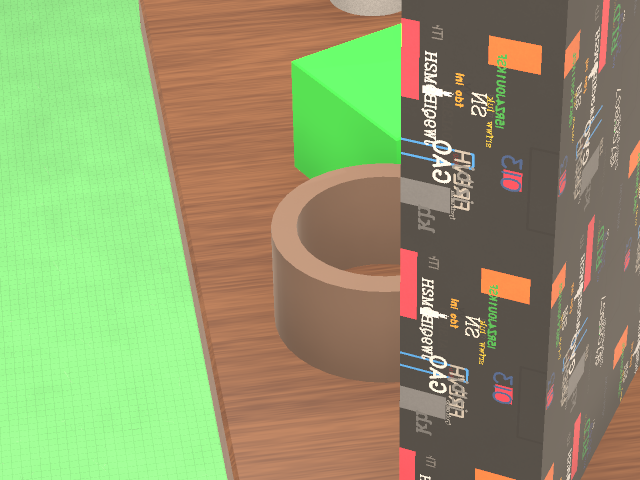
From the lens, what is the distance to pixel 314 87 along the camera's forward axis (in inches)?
38.06

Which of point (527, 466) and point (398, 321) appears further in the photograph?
point (398, 321)

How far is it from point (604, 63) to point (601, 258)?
92 mm

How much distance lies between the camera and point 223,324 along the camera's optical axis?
909 millimetres

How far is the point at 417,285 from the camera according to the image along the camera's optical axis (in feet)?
2.393

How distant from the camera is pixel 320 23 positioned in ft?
3.715

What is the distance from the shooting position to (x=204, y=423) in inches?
71.97

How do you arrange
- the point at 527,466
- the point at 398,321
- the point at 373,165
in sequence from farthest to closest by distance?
the point at 373,165, the point at 398,321, the point at 527,466

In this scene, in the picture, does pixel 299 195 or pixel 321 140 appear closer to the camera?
pixel 299 195

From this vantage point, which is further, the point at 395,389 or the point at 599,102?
the point at 395,389

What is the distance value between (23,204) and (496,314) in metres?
1.450

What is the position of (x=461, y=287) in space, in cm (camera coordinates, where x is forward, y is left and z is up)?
(72.1, -5.0, -1.7)

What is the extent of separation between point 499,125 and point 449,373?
4.36 inches

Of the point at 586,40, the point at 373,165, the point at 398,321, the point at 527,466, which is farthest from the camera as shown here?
the point at 373,165

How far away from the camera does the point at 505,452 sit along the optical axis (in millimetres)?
755

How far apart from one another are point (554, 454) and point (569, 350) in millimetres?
43

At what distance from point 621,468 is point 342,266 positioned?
17.8 centimetres

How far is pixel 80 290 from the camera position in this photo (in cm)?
199.7

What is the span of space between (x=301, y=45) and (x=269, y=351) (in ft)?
0.884

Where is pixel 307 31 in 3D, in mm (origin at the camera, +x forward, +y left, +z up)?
(1125, 7, 115)

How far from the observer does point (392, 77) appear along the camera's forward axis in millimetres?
963

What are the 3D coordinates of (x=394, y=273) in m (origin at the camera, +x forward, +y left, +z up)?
(0.938, -0.034, -0.015)

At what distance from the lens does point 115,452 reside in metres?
1.798
